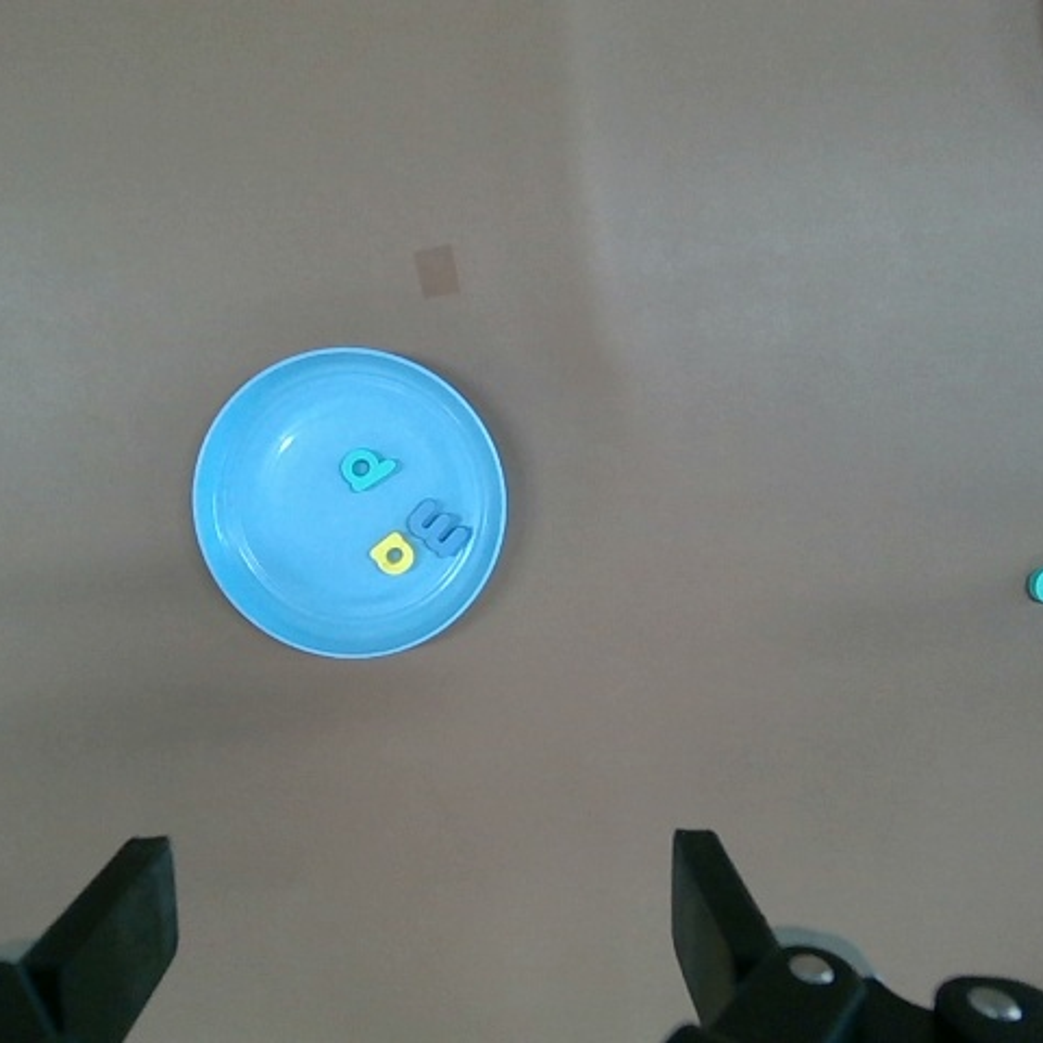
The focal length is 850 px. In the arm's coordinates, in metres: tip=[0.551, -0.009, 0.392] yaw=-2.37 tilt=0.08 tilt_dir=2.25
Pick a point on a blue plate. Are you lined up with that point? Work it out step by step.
Blue plate: at (350, 489)
Spot straight below the gripper: (469, 528)
Error right in the picture ≈ -0.077 m
Error up in the picture ≈ 0.026 m
Picture right, in the arm's axes = (cos(yaw), sin(yaw)) = (cos(-2.37), sin(-2.37)) = (-0.717, -0.697)
Picture up, in the arm's axes = (-sin(yaw), cos(yaw)) = (0.697, -0.717)
Move = error right * picture right + error up * picture up = -0.077 * (-0.717, -0.697) + 0.026 * (0.697, -0.717) = (0.073, 0.035) m
Goal = tip + move = (0.551, -0.009) + (0.073, 0.035) = (0.624, 0.026) m
Distance to move = sqrt(0.073^2 + 0.035^2) = 0.081 m
Lined up (within 0.02 m)? 0.081 >= 0.02, so no
